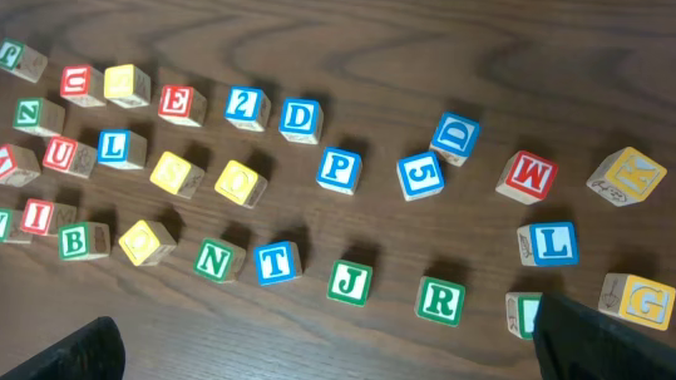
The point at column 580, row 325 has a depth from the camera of 8.0 centimetres.
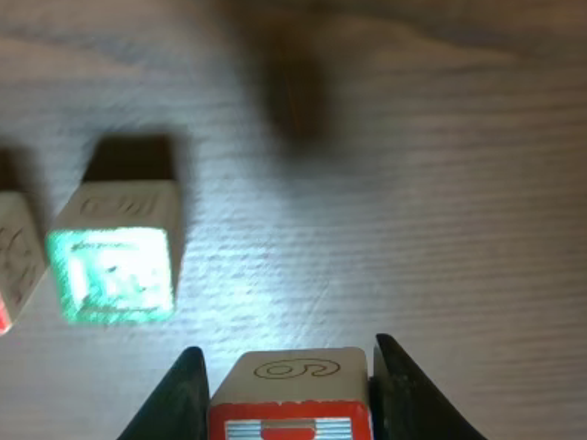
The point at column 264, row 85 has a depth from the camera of 13.6 centimetres.
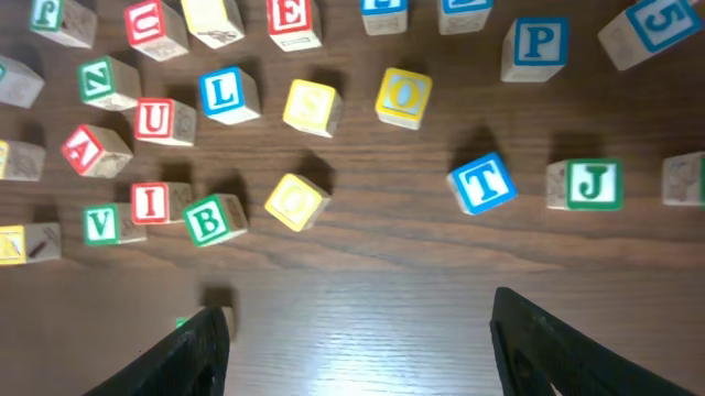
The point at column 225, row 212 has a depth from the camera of 25.1 centimetres.
